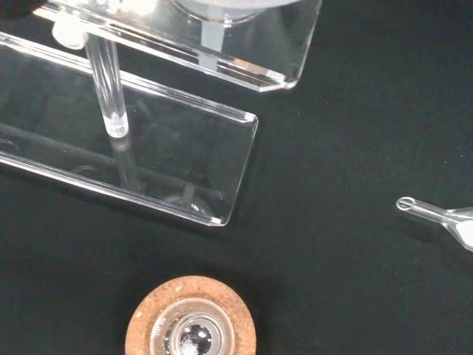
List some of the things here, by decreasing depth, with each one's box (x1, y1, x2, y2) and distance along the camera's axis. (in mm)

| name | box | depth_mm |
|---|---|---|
| clear glass tube | [397, 197, 457, 224] | 356 |
| clear glass tube | [86, 35, 129, 138] | 239 |

